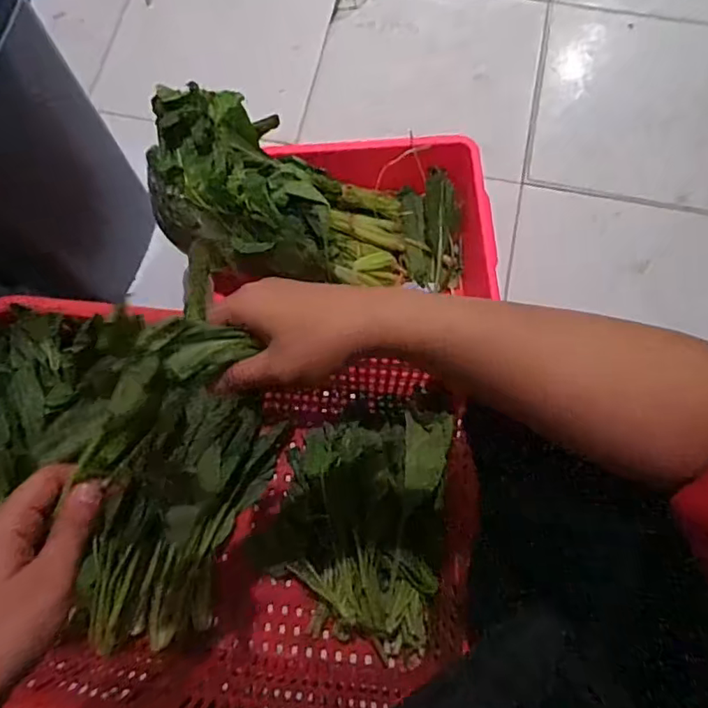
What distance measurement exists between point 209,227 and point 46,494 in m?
0.399

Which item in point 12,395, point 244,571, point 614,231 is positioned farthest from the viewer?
point 614,231

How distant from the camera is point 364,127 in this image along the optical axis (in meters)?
1.009

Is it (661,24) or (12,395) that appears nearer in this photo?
(12,395)

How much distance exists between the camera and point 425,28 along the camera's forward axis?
1047 mm

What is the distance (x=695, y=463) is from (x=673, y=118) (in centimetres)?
89.2

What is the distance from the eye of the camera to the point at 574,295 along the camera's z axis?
0.897 meters

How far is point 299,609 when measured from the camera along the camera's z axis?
2.526 feet

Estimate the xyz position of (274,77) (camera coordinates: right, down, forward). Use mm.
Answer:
(-149, -517, 1030)

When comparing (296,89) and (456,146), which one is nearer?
(456,146)

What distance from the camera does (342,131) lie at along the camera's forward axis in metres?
1.004

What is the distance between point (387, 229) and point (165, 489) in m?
0.495

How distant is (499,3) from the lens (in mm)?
1031

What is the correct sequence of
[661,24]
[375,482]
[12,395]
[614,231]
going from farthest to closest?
[661,24], [614,231], [375,482], [12,395]

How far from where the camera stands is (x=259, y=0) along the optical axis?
1.072 meters

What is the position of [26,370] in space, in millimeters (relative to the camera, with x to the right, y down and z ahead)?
(-369, 18, 621)

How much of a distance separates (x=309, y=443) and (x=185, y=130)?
42.4 cm

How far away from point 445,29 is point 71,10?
76.3 centimetres

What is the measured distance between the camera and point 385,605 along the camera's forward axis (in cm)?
69.8

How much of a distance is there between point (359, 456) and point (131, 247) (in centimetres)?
49.2

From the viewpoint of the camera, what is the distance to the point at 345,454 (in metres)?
0.730

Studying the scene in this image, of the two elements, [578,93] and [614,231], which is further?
[578,93]

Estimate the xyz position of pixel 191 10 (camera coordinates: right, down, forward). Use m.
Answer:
(-0.312, -0.660, 1.060)
